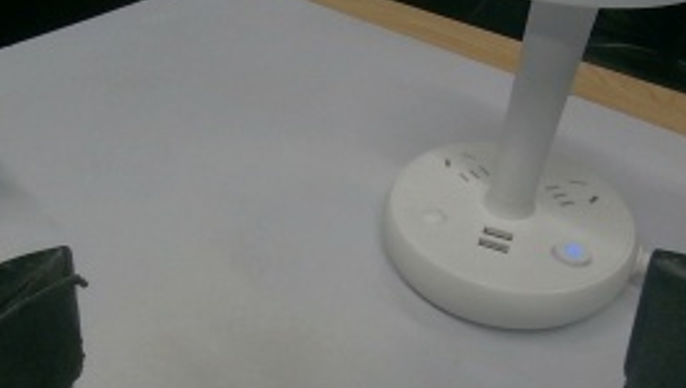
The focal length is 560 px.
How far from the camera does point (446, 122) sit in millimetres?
397

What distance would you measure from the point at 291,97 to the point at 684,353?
1.196 ft

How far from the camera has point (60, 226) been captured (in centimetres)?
30.6

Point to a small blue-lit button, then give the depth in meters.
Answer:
(568,252), 0.255 meters

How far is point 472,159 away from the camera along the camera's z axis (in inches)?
12.26

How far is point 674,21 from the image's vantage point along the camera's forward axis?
6.761 ft

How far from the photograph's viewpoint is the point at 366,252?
0.297 meters

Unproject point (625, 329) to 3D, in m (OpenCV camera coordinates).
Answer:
(0.127, 0.062, 0.261)

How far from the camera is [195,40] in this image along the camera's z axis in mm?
496

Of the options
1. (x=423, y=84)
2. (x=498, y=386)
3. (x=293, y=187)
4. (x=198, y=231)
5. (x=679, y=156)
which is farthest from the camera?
(x=423, y=84)

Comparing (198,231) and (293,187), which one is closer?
(198,231)

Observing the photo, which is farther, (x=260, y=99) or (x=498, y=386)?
(x=260, y=99)

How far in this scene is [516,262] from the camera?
25.2cm

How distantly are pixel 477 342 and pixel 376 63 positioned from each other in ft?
0.898

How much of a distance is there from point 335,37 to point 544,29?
11.83 inches

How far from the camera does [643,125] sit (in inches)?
15.67

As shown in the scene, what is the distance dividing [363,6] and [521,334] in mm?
428

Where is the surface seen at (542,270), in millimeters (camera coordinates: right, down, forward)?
(85, 33, 249)
